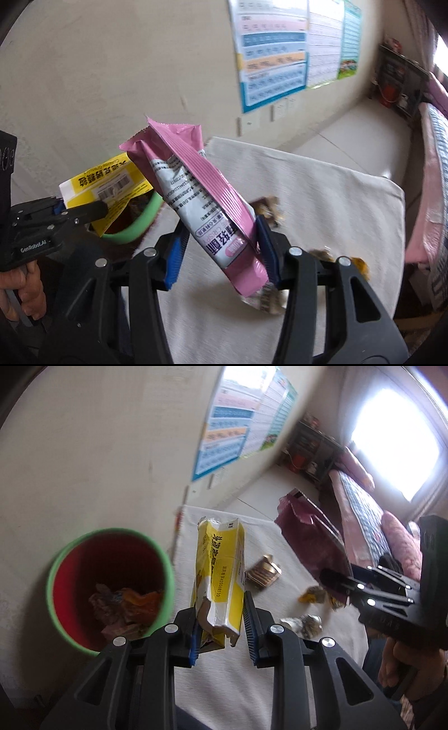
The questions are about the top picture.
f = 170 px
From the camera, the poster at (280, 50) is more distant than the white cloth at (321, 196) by 17 centimetres.
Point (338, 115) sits 110 centimetres from the camera.
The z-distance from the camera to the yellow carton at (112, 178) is 15 centimetres.
